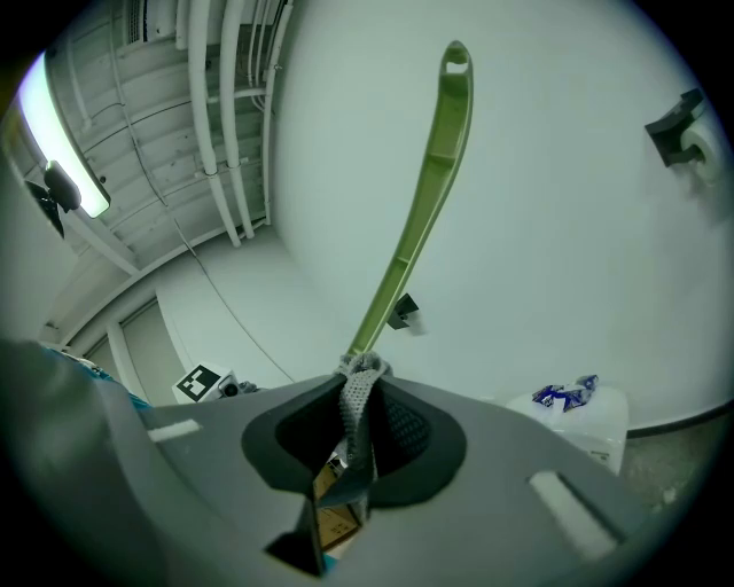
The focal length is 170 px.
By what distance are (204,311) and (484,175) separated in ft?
7.38

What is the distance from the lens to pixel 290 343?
1.61 m

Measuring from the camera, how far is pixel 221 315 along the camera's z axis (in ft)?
4.73

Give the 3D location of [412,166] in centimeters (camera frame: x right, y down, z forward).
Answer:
(16.0, -40.3, 49.7)

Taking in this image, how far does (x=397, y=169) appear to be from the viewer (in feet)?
1.77

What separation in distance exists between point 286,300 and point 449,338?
1557 millimetres

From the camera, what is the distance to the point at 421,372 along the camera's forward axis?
1085 millimetres

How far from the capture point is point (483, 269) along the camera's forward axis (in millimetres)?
502

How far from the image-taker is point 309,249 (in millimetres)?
1436

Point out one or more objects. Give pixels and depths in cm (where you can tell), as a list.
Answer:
- grey cloth (354, 400): 8.7 cm
- pale green handle (419, 194)

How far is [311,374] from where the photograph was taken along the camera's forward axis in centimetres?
157.6

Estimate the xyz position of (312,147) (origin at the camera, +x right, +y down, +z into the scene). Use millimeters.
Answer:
(-278, -763, 767)

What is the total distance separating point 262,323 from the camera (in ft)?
5.15

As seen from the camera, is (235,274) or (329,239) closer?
(329,239)

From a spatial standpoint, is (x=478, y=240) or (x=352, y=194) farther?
(x=352, y=194)

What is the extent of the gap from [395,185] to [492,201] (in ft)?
1.12

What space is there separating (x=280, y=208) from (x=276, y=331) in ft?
3.95
